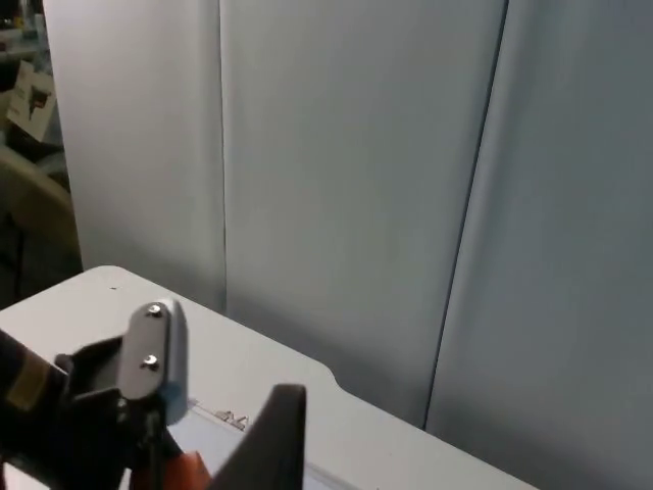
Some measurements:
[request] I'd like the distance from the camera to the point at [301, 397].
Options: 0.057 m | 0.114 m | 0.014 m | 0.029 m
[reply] 0.114 m
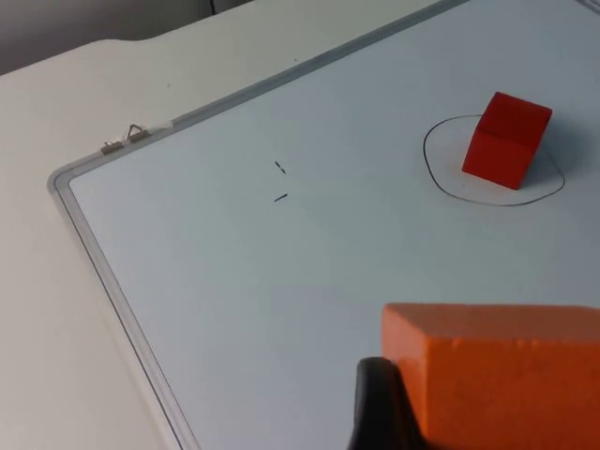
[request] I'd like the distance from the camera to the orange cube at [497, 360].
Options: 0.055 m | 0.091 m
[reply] 0.091 m
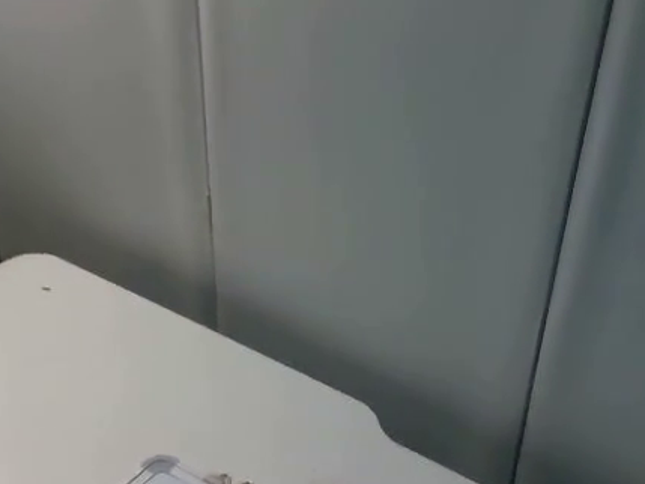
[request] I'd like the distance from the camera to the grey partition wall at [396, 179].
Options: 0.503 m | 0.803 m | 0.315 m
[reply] 0.803 m
